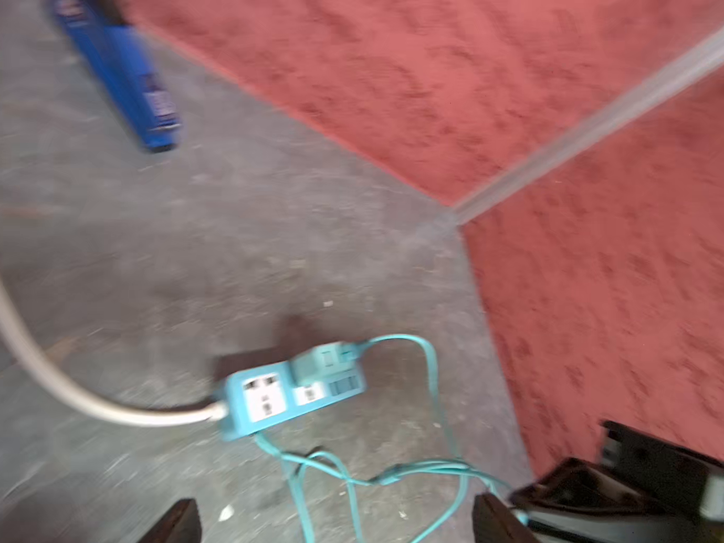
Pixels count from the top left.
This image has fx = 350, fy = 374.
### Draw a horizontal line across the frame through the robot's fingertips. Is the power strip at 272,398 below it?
no

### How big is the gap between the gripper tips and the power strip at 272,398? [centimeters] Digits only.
22.4

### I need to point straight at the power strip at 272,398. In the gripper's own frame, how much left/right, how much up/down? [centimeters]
5.5 to the left and 11.6 down

